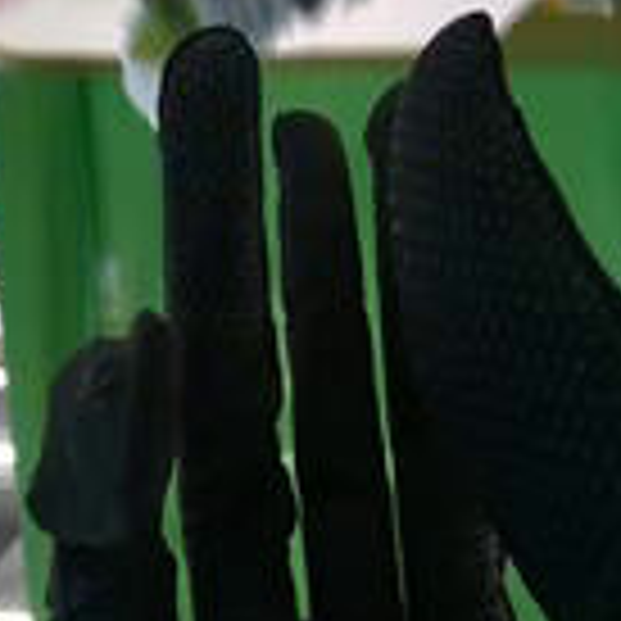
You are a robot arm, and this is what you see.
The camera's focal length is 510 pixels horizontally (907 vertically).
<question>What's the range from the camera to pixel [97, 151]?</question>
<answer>1.29 meters</answer>
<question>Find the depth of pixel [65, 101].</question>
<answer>1.25 meters</answer>
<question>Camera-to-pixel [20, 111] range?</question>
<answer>1.17 meters</answer>
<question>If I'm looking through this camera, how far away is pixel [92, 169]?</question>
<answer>1.30 meters</answer>
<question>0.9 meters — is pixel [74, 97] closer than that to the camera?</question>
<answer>nope</answer>
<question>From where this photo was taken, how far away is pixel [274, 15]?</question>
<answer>0.17 meters</answer>
